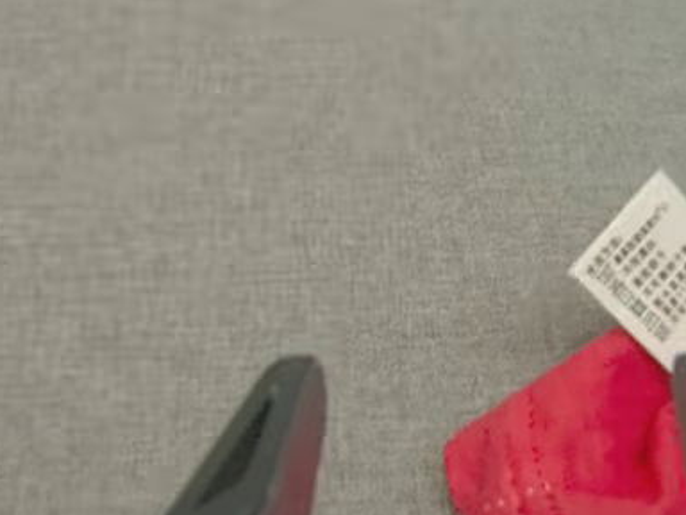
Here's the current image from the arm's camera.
[INFO] point <588, 197> distance from lens: 20.5 cm.
[INFO] which farther point <404, 499> vs point <376, 251>: Point <376, 251>.
[INFO] distance from camera to point <308, 261>: 19.4 cm.
[INFO] depth at point <529, 149>: 21.8 cm.
[INFO] viewer distance to point <56, 226>: 20.3 cm.
[INFO] point <27, 152> range from camera: 21.9 cm.
[INFO] Distance (point <588, 197>, point <27, 152>): 13.0 cm.
[INFO] point-to-point distance point <308, 261>–point <404, 499>: 5.9 cm.
